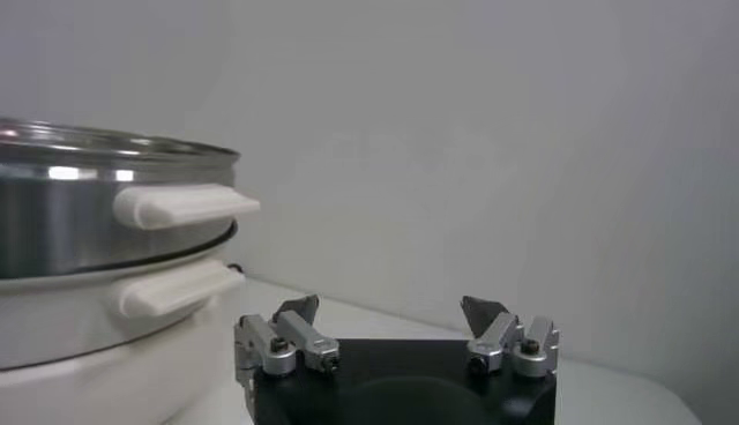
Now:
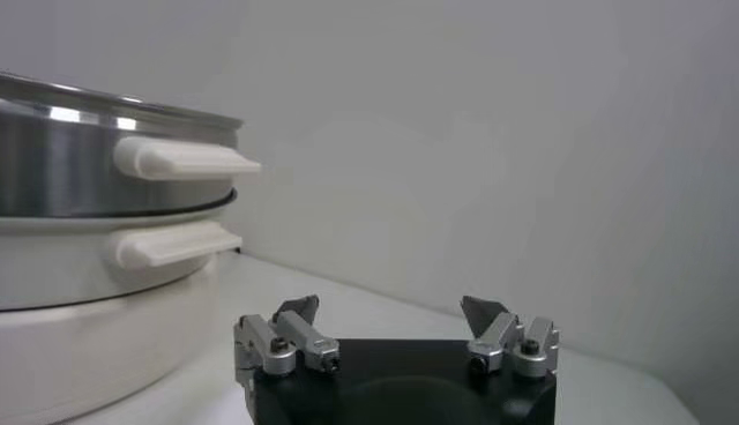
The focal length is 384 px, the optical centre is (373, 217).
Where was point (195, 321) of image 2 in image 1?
[200, 357]
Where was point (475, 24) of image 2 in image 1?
[465, 40]
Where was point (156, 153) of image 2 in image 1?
[155, 203]
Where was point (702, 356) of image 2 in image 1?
[705, 361]
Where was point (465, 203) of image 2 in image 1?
[464, 218]
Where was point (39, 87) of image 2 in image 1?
[37, 149]
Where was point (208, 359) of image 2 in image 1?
[215, 394]
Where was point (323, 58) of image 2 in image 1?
[315, 78]
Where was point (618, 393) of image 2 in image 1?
[624, 403]
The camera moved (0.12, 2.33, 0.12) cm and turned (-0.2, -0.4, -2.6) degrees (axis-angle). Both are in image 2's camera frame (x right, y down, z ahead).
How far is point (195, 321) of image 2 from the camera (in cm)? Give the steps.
In image 1: (200, 357)
Lens distortion: small
Corrected for the turn = (200, 357) rotated by (0.2, 0.4, 2.6) degrees = (197, 347)
Shift in y = 347 - 321 = 26 px
Pixels from centre = 347 - 217 = 130 px
Depth = (focal length * move down - pixels from centre * move ahead) / shift = (384 * 2.33 - 130 * 0.12) / 26 = (894.72 - 15.6) / 26 = 879.12 / 26 = 33.8 cm
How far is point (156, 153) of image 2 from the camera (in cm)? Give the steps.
In image 1: (155, 203)
Lens distortion: small
Corrected for the turn = (155, 203) rotated by (0.2, 0.4, 2.6) degrees = (159, 192)
Shift in y = 192 - 153 = 39 px
Pixels from centre = 192 - 217 = -25 px
Depth = (focal length * move down - pixels from centre * move ahead) / shift = (384 * 2.33 - (-25) * 0.12) / 39 = (894.72 - (-3)) / 39 = 897.72 / 39 = 23.0 cm
